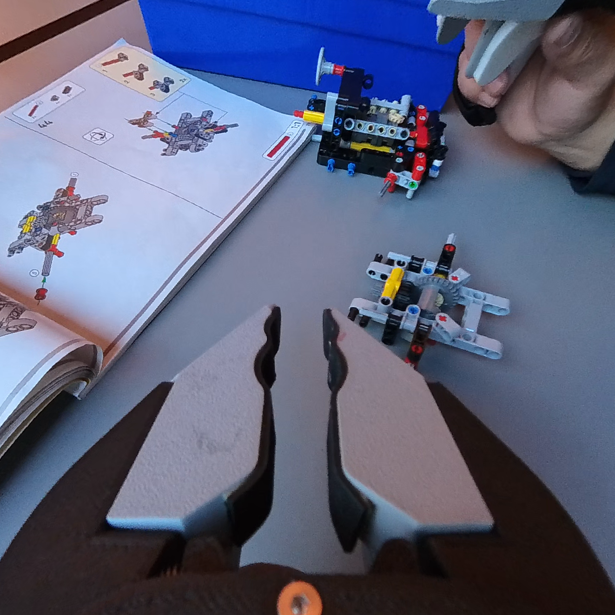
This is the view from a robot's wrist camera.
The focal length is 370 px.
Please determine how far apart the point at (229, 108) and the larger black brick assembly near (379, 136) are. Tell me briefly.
Straight line: 12.7 centimeters.
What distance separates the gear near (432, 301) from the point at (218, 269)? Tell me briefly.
approx 13.0 centimeters
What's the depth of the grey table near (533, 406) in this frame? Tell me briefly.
That's 21.2 centimeters.
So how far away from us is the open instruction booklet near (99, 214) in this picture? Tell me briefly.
Its depth is about 24.3 centimeters.
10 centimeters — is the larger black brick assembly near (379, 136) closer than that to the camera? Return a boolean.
false
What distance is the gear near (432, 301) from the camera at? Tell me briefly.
I'd say 21.4 centimeters.
